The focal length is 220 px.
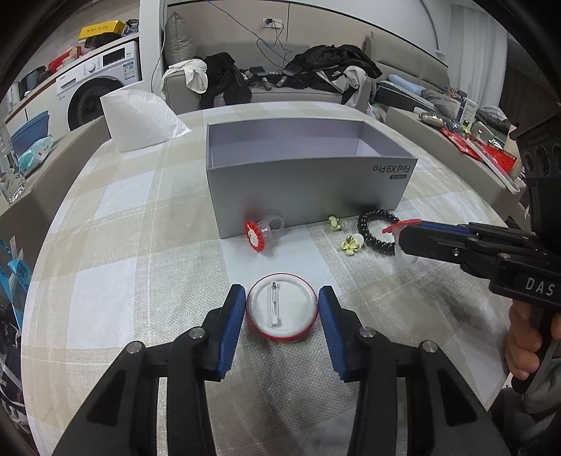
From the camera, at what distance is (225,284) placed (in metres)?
0.142

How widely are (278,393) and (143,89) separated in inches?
18.05

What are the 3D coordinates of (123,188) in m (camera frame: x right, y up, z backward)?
(-0.197, 0.064, -0.215)

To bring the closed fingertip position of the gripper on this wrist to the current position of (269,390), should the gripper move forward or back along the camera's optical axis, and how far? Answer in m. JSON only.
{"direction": "back", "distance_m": 0.034}

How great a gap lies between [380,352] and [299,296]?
66 mm

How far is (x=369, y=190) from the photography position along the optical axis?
174mm

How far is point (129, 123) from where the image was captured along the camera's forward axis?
258mm

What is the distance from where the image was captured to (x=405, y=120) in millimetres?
398

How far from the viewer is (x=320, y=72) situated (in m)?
1.128

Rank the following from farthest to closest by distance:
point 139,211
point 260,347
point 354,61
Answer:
point 354,61
point 139,211
point 260,347

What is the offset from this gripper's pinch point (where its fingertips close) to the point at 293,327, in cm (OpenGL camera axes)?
(0.8, -1.5, 1.6)

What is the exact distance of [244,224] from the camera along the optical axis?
0.538 feet

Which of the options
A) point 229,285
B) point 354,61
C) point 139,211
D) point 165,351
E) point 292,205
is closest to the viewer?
point 165,351

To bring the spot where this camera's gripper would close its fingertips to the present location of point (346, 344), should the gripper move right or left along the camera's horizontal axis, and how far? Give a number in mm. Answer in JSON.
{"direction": "right", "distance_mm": 25}

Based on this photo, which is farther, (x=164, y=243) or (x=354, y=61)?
(x=354, y=61)

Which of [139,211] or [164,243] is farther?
[139,211]

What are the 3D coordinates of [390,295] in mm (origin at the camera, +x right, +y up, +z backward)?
(80, -41, -140)

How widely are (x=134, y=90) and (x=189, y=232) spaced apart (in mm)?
313

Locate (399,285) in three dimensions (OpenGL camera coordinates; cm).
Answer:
(9.2, -3.6, -14.6)

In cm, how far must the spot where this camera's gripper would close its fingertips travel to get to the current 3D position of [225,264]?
4.8

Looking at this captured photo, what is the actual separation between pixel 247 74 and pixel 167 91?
21.95 inches

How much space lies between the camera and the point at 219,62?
3.181ft

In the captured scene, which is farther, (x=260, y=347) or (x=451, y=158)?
(x=451, y=158)

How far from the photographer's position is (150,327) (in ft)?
0.374

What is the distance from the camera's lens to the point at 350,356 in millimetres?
68

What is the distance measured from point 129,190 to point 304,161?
0.211 m

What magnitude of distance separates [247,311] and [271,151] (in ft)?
0.566
